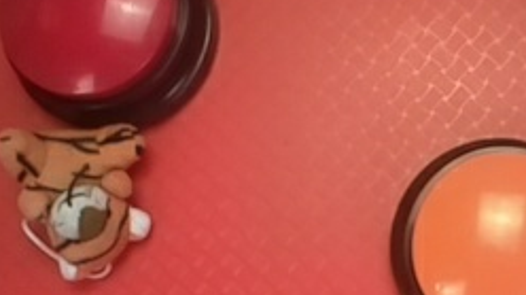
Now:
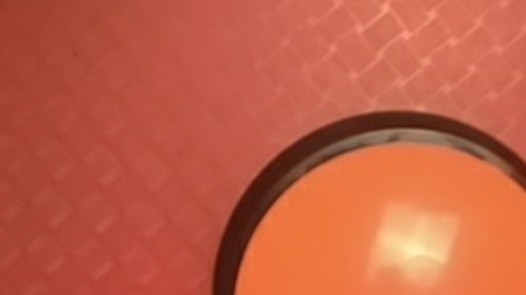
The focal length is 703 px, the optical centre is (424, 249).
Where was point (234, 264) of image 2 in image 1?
[403, 245]
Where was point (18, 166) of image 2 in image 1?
[263, 214]
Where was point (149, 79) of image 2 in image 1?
[330, 151]
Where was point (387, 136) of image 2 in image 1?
[474, 155]
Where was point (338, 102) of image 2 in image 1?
[440, 143]
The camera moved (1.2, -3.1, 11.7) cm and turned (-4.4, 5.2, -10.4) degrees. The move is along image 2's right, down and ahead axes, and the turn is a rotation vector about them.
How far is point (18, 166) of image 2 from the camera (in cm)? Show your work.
In image 1: (263, 214)
Lens distortion: too large to triangulate
Depth ≈ 16.8 cm
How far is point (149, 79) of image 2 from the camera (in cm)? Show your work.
In image 1: (330, 151)
Lens distortion: small
With the camera's turn undone = (330, 151) rotated by (4.4, -5.2, 10.4) degrees = (287, 72)
Parallax in x = 287 - 149 = 138 px
Pixels from centre = 287 - 424 = -137 px
Depth = (focal length × move right - pixels from centre × move ahead) / parallax = (703 × 1.2 - (-137) × 11.7) / 138 = (843.6 - (-1602.9)) / 138 = 2446.5 / 138 = 17.7 cm
